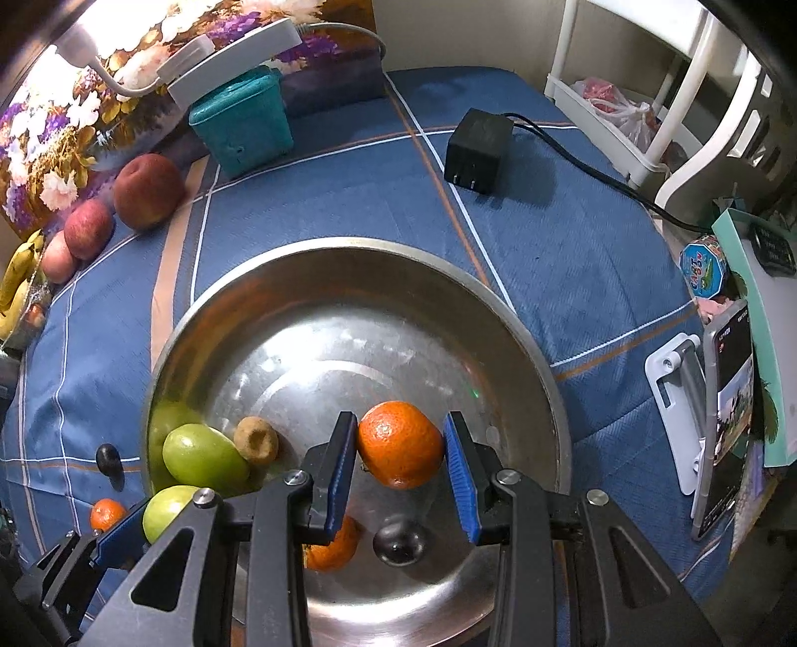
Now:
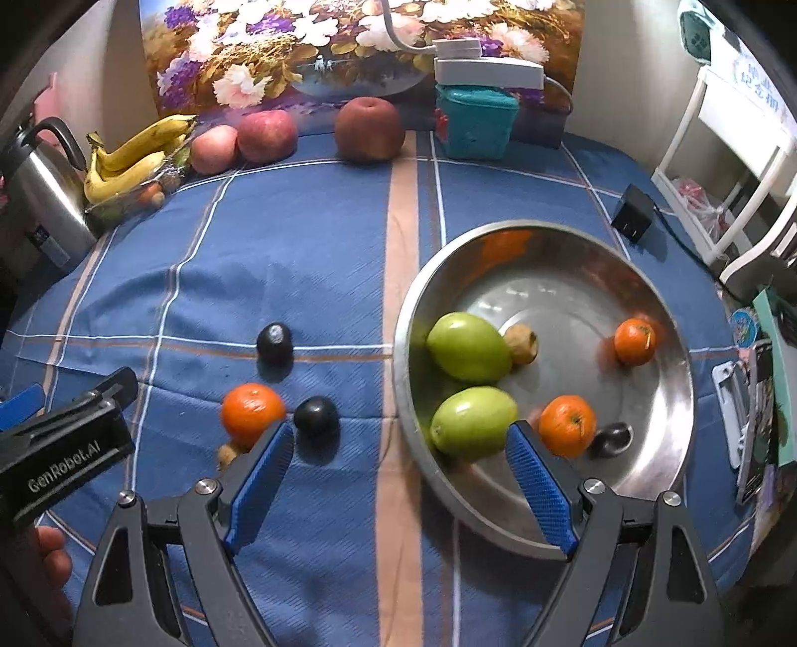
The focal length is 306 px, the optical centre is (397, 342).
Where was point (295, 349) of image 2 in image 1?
[122, 461]
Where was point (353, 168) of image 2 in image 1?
[143, 241]
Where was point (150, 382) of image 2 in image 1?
[71, 494]
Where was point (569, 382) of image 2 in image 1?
hidden
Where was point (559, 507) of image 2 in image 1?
on the gripper
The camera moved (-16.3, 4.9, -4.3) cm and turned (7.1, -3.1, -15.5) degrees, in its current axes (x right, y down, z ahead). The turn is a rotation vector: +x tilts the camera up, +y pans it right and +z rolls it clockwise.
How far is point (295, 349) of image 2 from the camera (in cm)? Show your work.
Same point in image 1: (122, 461)
Lens distortion: too large to triangulate
Estimated depth ≈ 20.0 cm
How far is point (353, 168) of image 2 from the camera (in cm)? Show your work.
Same point in image 1: (143, 241)
Lens distortion: too large to triangulate
Estimated depth ≈ 28.3 cm
